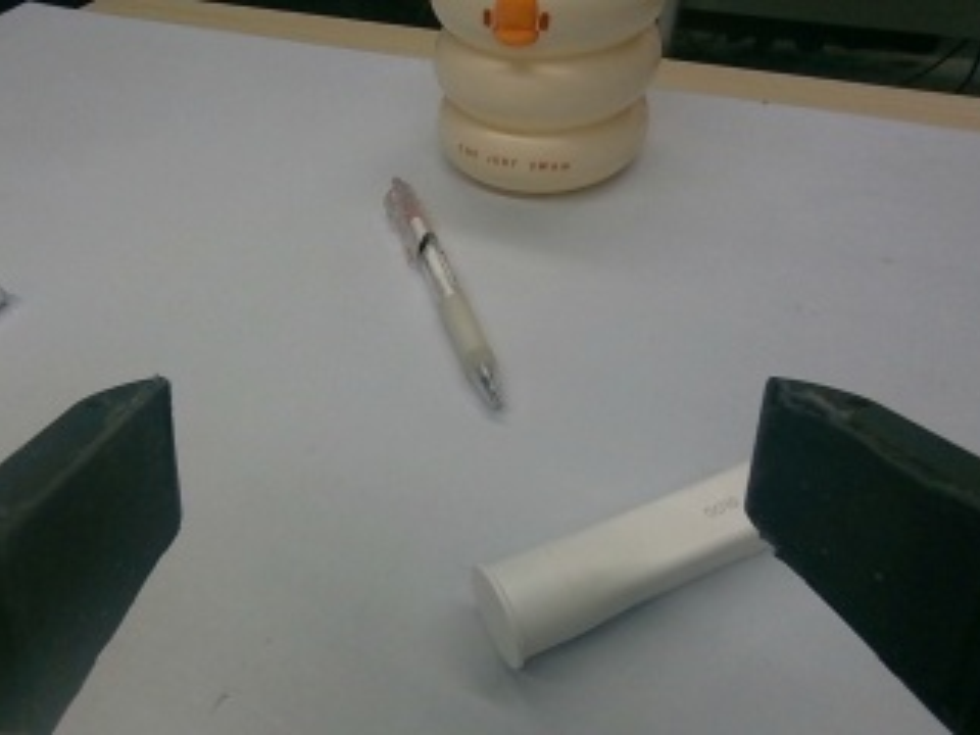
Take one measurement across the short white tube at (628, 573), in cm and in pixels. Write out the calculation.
Physical span ≈ 2.0 cm
Edges: (608, 522), (639, 601)
Apparent span = √((639 - 608)² + (601 - 522)²) = 85 px
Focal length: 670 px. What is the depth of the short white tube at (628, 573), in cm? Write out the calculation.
Distance = focal length × physical span / apparent span = 670 × 2.0 / 85 = 15.8 cm
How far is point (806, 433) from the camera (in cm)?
7.9
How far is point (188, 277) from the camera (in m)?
0.30
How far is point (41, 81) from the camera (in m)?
0.47
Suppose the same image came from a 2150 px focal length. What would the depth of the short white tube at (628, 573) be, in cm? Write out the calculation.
Distance = focal length × physical span / apparent span = 2150 × 2.0 / 85 = 50.6 cm
